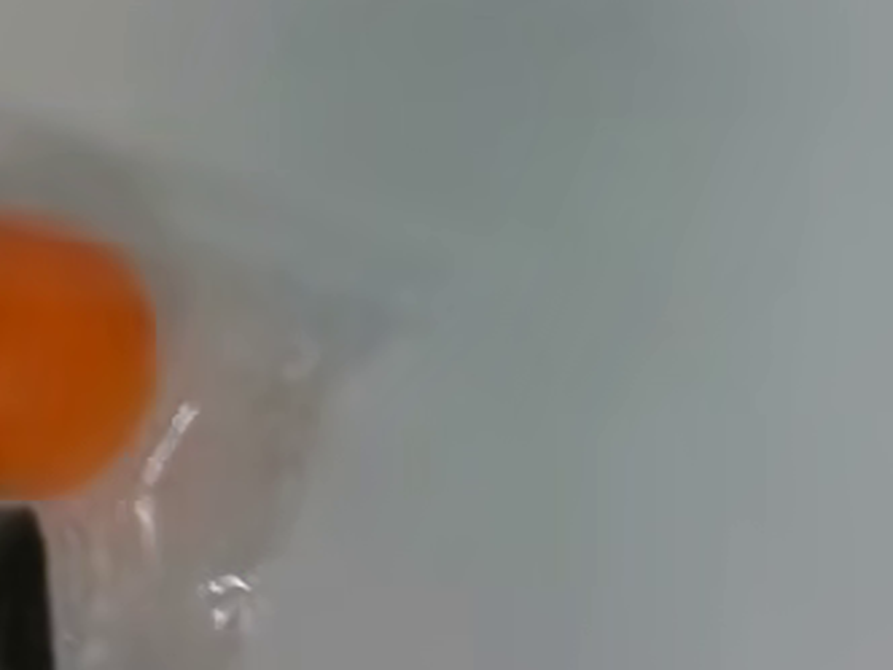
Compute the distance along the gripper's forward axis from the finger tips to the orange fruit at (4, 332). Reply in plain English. 27.5 cm or so.
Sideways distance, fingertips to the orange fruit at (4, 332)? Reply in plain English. From here, 11.4 cm to the left.
